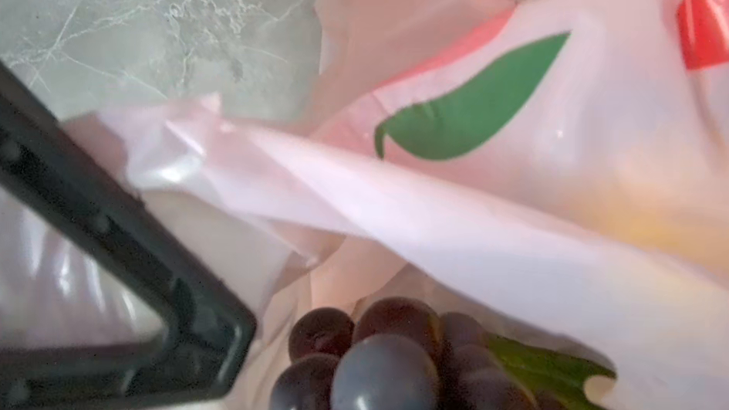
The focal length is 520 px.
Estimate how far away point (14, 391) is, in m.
0.08
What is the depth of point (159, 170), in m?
0.09
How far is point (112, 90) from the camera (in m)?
0.29
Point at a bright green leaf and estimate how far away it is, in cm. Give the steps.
Location: (497, 89)
Edge pixels: (466, 82), (494, 133)
Apparent size = sqrt((494 - 466)^2 + (133 - 82)^2) = 58 px
Real size: about 1.1 cm
Depth = focal length * real size / apparent size = 520 * 1.1 / 58 = 9.9 cm
